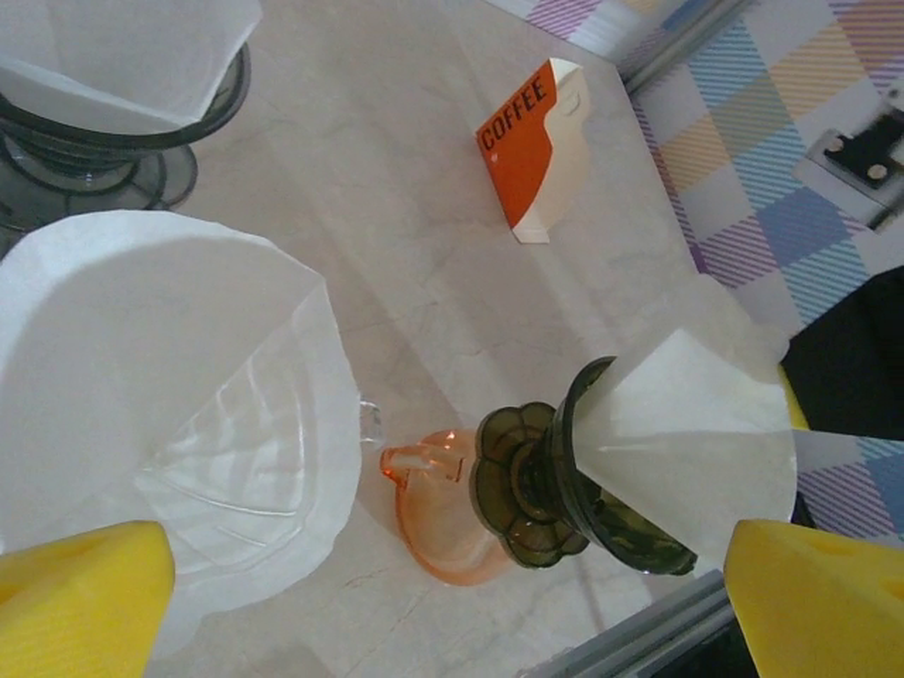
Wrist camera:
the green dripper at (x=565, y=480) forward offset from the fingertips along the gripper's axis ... 0.128 m
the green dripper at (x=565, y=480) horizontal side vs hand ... right
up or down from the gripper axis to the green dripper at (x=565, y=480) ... down
